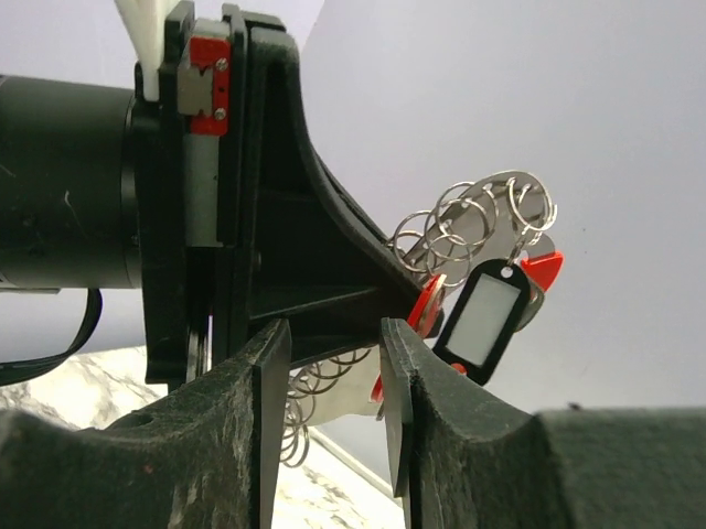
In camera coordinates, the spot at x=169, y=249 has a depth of 0.113m.
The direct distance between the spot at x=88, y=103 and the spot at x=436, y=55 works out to 0.718m.
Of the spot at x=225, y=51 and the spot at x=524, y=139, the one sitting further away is the spot at x=524, y=139.
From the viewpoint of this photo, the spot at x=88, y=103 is 0.117m away.
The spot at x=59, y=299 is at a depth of 0.685m.
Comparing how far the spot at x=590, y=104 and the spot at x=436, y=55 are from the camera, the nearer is the spot at x=590, y=104.
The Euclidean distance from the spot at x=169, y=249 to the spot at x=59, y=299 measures 0.688m.
